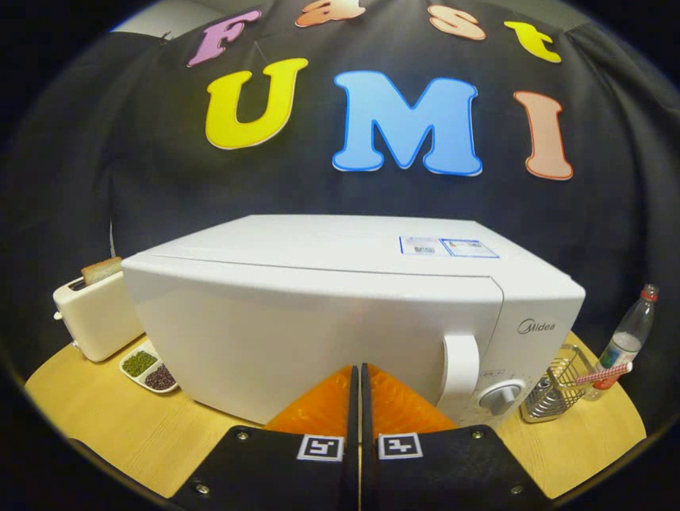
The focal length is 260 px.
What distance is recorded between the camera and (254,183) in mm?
611

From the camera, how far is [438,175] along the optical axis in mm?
537

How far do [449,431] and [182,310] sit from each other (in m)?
0.194

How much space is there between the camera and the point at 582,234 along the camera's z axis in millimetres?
451

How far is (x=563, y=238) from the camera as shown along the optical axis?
0.475 metres

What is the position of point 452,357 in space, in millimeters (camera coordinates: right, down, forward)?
(59, 62, 119)

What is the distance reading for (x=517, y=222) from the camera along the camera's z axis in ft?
1.682

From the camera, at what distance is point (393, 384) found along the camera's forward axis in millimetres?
114

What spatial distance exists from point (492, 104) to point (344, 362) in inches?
27.22

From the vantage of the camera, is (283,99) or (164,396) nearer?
(164,396)

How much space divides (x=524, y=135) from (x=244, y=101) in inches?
28.90

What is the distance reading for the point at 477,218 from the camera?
0.539 m

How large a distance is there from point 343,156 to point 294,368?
533mm

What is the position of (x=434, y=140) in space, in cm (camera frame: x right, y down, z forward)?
(20.9, -30.6, 51.4)

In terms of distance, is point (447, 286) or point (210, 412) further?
point (210, 412)

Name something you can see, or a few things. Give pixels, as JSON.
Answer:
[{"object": "wire basket", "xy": [558, 385]}, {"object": "round wooden table", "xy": [109, 420]}, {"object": "clear bottle", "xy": [629, 337]}]

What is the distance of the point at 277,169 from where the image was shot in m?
0.596

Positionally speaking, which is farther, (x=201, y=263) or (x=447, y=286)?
(x=201, y=263)
